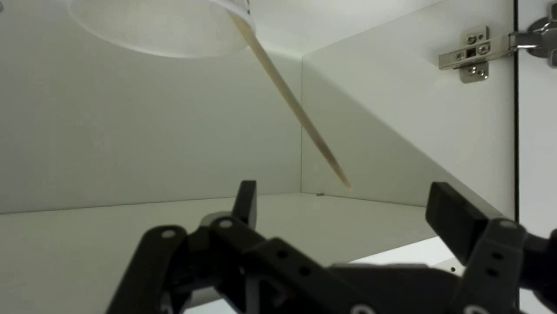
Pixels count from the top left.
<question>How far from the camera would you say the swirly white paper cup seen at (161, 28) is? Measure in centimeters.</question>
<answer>19.2 centimeters</answer>
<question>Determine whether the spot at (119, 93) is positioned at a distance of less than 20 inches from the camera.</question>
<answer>Yes</answer>
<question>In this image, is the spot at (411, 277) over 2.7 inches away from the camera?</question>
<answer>Yes</answer>
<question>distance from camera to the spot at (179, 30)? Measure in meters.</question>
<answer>0.197 meters</answer>
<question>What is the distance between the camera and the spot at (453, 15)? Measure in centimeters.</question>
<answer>34.7 centimeters</answer>
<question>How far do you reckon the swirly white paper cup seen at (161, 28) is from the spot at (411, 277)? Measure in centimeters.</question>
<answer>18.6 centimeters</answer>
